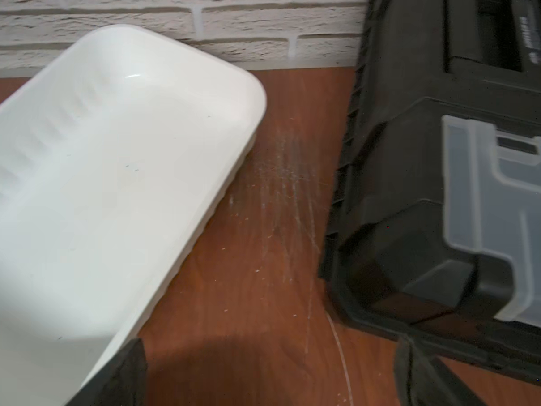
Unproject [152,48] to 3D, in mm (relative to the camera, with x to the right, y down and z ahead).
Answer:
(-149, -184, 373)

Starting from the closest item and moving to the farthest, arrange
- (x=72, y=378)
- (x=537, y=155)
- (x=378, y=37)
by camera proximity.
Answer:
(x=537, y=155), (x=72, y=378), (x=378, y=37)

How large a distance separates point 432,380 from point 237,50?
450mm

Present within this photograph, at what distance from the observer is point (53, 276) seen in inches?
11.89

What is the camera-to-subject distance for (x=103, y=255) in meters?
0.312

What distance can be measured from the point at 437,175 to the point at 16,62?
565mm

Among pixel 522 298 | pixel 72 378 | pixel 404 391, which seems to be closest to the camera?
pixel 404 391

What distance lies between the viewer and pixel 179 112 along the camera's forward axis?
38.5cm

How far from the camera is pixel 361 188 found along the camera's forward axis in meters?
0.210

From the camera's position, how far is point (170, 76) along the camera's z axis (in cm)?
39.3

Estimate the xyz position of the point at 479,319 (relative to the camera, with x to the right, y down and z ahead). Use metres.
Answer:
(0.107, 0.055, 0.156)

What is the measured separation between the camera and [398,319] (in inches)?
7.59

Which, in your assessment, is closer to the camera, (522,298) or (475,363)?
(522,298)

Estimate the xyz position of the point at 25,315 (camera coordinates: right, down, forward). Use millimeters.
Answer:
(-225, 95, 286)

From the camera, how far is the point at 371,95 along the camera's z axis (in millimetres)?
246

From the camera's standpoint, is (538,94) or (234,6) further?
(234,6)

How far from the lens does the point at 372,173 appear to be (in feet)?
0.641

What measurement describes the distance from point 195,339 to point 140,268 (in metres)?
0.086

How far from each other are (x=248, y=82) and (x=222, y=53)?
0.485 ft

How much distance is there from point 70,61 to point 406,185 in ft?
1.329

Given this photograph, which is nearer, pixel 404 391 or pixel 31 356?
pixel 404 391

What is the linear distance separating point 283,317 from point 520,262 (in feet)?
0.661

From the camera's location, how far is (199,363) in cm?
27.9
